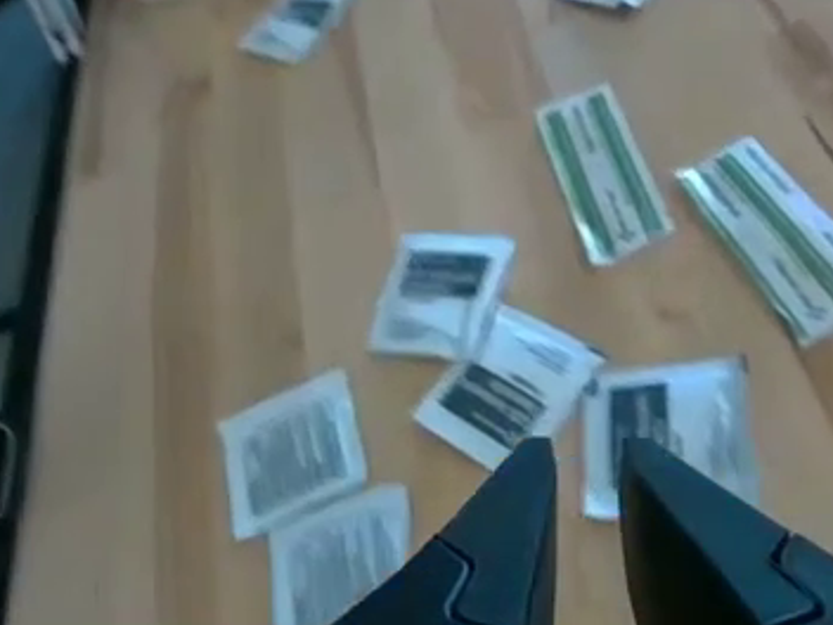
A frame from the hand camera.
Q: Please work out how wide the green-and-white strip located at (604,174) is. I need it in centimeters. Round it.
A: That'd be about 3 cm.
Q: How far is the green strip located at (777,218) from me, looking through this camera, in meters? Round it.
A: About 0.28 m.
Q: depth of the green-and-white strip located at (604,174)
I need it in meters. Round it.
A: The depth is 0.32 m.
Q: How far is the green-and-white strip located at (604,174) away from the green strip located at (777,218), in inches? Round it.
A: 3 in or so.
